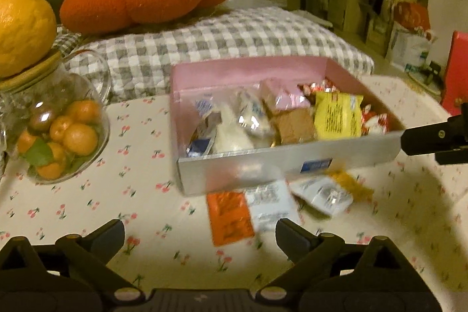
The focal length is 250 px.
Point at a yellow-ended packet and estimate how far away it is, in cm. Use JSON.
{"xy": [325, 192], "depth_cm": 18.7}
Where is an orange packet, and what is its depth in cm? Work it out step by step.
Position in the image: (229, 217)
Edges: (210, 220), (249, 214)
Span in the image = √((249 - 210)² + (220 - 214)²) = 39 px
Actual span ≈ 3.3 cm
Depth = focal length × actual span / span in the image = 250 × 3.3 / 39 = 21.2 cm
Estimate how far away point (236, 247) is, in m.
0.19
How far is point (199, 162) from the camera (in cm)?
19.2
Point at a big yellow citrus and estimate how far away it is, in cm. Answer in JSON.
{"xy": [14, 29], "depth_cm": 14.6}
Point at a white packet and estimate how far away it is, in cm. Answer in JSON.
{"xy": [268, 204], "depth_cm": 19.9}
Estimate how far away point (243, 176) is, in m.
0.21
